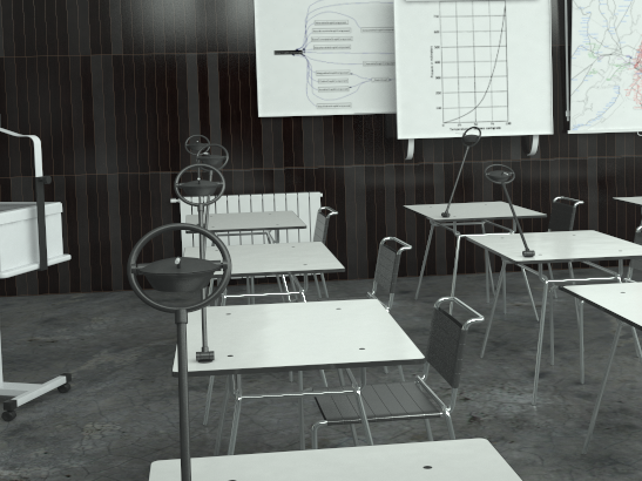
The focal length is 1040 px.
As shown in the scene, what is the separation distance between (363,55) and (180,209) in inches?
70.5

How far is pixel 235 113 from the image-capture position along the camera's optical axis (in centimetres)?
772

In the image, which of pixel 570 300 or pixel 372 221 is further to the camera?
pixel 372 221

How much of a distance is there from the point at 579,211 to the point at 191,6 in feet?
11.1

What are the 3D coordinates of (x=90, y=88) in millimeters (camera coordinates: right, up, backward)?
(-1685, 1113, -7584)

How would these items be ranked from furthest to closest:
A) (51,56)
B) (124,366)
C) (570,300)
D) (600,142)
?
(600,142) → (51,56) → (570,300) → (124,366)

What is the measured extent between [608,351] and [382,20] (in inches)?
129

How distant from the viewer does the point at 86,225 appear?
304 inches

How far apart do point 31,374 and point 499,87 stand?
4.04 meters

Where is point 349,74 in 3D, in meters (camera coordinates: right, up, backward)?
(0.21, 1.25, -7.75)

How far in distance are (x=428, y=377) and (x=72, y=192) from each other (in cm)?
357

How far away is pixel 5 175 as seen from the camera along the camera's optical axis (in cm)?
760

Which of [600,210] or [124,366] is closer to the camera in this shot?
[124,366]

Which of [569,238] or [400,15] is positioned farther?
[400,15]

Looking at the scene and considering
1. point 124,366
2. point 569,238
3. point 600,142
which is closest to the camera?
point 569,238

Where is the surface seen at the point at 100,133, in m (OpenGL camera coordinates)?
(-1.62, 0.79, -7.63)

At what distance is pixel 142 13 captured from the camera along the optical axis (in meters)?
7.56

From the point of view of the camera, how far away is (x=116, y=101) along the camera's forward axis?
25.0ft

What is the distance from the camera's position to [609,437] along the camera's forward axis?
424 centimetres

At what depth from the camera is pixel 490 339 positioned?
595 centimetres

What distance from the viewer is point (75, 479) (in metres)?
3.97

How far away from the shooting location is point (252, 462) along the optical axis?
84.4 inches

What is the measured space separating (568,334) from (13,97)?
4.26 metres
